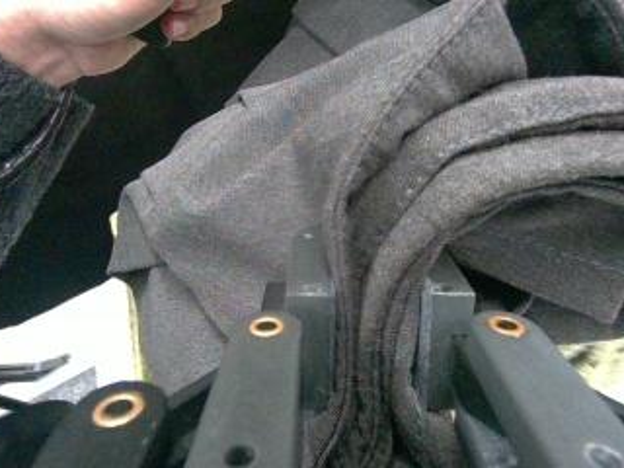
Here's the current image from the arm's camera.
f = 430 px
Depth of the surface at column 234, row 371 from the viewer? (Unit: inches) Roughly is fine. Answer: 2 inches
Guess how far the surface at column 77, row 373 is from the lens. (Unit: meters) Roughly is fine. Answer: 1.17 meters
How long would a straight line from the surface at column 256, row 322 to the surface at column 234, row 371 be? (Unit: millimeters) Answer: 12 millimeters
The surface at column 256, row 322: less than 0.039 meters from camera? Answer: No
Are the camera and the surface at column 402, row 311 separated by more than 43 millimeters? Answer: Yes
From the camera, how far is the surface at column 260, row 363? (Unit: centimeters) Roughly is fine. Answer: 6 centimeters
